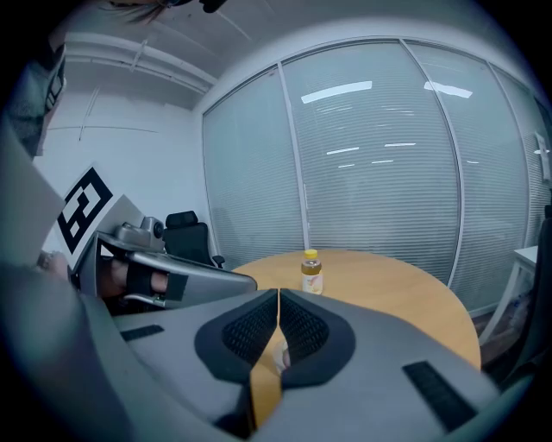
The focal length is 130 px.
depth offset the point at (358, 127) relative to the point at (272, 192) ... -0.36 m
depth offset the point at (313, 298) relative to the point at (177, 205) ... -1.19 m
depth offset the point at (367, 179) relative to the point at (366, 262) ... 0.10 m
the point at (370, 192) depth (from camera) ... 0.68 m
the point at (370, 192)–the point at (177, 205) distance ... 1.81 m
